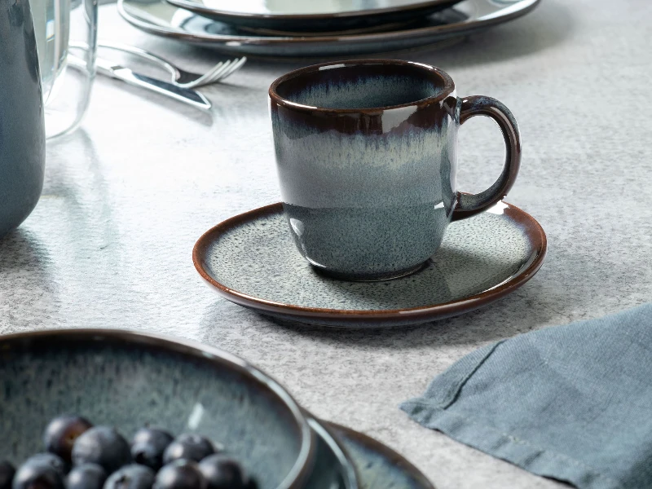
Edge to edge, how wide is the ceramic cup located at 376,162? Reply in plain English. Close to 9.3 centimetres.
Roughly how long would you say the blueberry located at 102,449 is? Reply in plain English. I make the blueberry located at 102,449 about 1.8 centimetres.
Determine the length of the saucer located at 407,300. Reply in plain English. It comes to about 14.8 centimetres.
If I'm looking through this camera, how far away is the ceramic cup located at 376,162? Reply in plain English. 57.8 centimetres from the camera.
